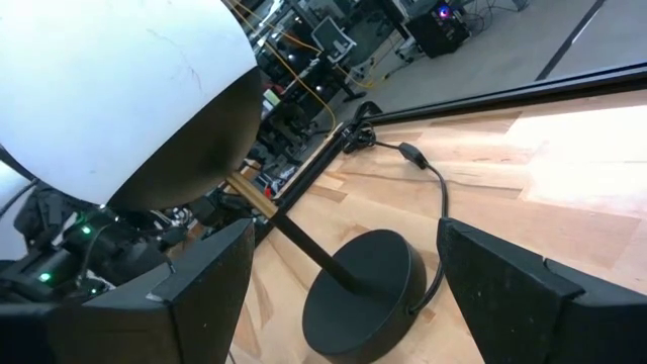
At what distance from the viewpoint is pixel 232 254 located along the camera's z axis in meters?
0.08

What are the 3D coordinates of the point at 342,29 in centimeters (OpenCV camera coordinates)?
(26.8, -207.2, 443.8)

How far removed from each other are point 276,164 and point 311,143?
596 millimetres

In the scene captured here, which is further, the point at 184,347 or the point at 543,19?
the point at 543,19

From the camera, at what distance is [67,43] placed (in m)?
0.20

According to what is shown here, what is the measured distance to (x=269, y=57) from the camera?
13.360ft

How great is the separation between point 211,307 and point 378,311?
263 millimetres

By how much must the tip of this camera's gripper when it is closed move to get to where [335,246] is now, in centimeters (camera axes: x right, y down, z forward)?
(0.9, 7.8, 39.6)

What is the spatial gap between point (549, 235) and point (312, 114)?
165.02 inches

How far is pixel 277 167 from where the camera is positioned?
4181 mm

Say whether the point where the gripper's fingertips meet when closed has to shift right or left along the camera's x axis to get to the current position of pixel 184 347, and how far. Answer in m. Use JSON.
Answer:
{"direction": "left", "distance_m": 0.036}

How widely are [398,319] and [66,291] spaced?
17.50 inches

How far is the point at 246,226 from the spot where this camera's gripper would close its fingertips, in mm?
36

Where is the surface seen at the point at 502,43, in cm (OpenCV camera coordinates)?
(151.7, -116.7, 273.9)

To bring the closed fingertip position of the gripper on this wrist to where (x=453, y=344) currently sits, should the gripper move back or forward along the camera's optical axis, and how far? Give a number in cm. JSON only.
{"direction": "forward", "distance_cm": 14.6}

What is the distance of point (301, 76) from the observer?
13.900 feet

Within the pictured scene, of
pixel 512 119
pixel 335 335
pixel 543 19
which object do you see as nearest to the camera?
pixel 335 335

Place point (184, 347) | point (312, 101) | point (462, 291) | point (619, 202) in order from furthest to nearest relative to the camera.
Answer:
1. point (312, 101)
2. point (619, 202)
3. point (462, 291)
4. point (184, 347)

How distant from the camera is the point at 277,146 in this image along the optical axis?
4.18 m

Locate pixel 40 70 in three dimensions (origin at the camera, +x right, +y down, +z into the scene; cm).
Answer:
(-16.7, -6.7, 19.4)

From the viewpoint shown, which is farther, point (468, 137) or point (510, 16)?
point (510, 16)

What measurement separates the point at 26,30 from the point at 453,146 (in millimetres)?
442

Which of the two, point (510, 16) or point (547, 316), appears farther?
point (510, 16)

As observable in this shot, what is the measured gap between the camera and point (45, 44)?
0.638 ft

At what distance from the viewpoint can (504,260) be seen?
7.8 cm

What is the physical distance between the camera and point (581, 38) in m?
1.98

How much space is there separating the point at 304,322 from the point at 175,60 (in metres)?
0.30
